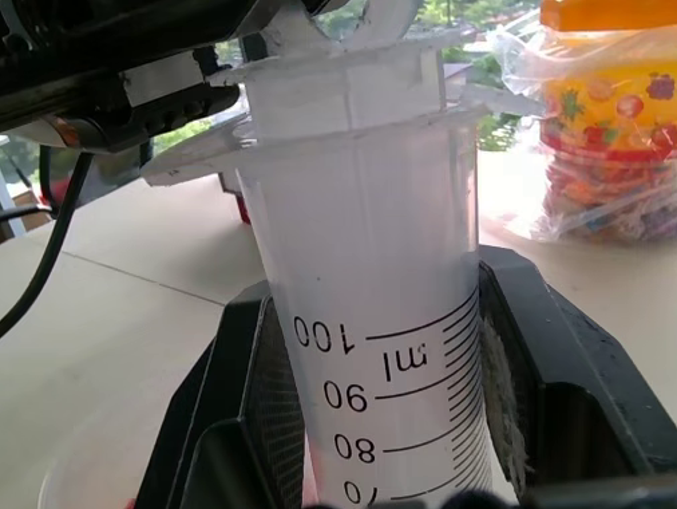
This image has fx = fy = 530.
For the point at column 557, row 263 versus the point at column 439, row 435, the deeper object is the point at column 557, row 263.
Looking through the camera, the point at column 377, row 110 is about 2.6 in away.
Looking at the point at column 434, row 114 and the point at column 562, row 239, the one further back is the point at column 562, row 239.
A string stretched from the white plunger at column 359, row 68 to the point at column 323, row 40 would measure 0.5 in.
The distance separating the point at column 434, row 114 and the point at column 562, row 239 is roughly 15.8 in.
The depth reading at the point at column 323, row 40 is 2.9 in.
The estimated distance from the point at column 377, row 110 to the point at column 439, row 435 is 2.0 in.
